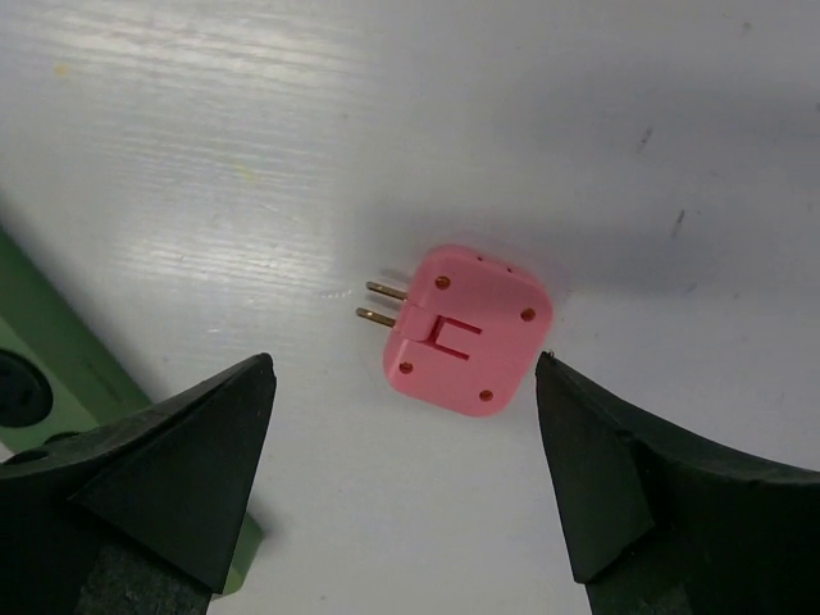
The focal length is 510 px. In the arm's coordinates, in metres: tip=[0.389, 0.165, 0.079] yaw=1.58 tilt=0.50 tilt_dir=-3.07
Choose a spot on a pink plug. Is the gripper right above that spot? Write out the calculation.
Pink plug: pixel (474, 320)
Going straight down, the gripper lands at: (412, 303)
Offset right in the image: about 0.025 m
Offset up in the image: about -0.006 m
Image right, in the arm's axes = (cos(yaw), sin(yaw)) = (cos(1.58), sin(1.58)) = (-0.009, 1.000)
Image up, in the arm's axes = (-sin(yaw), cos(yaw)) = (-1.000, -0.009)
Move = offset right * image right + offset up * image up = 0.025 * (-0.009, 1.000) + (-0.006) * (-1.000, -0.009) = (0.006, 0.025) m
New position = tip + move = (0.389, 0.165) + (0.006, 0.025) = (0.395, 0.190) m
Length of the move = sqrt(0.006^2 + 0.025^2) = 0.026 m
Lined up (within 0.02 m)? 0.026 >= 0.02, so no
